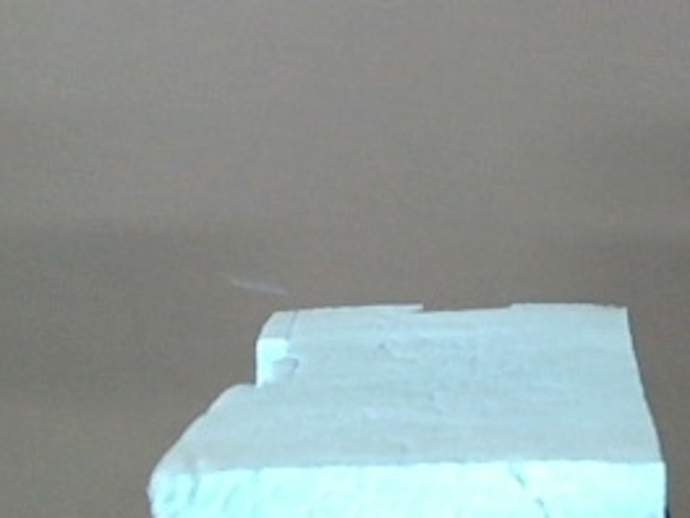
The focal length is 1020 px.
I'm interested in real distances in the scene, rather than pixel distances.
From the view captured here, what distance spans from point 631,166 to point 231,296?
0.531ft

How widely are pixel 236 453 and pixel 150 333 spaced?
303 mm

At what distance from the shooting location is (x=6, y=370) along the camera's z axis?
0.435 m

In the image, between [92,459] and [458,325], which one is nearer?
[458,325]

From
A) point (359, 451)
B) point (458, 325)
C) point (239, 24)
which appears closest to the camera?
point (359, 451)

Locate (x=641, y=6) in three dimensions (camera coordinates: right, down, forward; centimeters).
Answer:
(10.5, -8.9, 34.4)

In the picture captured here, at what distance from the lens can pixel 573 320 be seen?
161 millimetres

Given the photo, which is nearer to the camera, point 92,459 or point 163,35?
point 163,35

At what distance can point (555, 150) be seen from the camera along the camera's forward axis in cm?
36.5

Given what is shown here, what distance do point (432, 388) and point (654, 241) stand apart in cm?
25.4

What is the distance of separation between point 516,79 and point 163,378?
18.4 centimetres

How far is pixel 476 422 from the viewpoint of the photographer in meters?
0.124

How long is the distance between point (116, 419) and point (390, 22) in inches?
7.71

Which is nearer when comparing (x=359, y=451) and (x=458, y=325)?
(x=359, y=451)

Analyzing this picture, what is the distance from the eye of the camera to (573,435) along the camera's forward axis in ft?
0.387

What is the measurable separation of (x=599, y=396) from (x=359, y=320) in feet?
0.165

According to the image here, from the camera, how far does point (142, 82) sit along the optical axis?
0.388 metres

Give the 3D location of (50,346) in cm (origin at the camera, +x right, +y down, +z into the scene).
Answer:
(-11.4, 3.4, 42.8)

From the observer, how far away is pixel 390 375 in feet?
0.470

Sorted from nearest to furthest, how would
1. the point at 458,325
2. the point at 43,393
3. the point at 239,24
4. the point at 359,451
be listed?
the point at 359,451, the point at 458,325, the point at 239,24, the point at 43,393

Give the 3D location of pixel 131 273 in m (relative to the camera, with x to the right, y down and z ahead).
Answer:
(-0.081, 0.005, 0.412)

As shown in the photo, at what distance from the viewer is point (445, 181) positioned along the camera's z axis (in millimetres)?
377

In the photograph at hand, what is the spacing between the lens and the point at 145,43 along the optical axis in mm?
384
